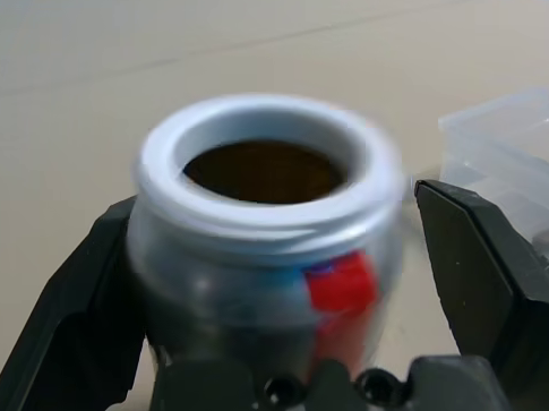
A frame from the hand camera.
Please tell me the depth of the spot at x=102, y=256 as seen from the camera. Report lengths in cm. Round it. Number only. 9
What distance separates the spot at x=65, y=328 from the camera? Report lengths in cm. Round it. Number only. 8
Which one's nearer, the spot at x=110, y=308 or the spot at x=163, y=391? spot at x=163, y=391
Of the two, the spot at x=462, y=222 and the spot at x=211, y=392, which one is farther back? spot at x=462, y=222
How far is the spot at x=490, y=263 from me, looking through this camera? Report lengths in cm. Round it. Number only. 9
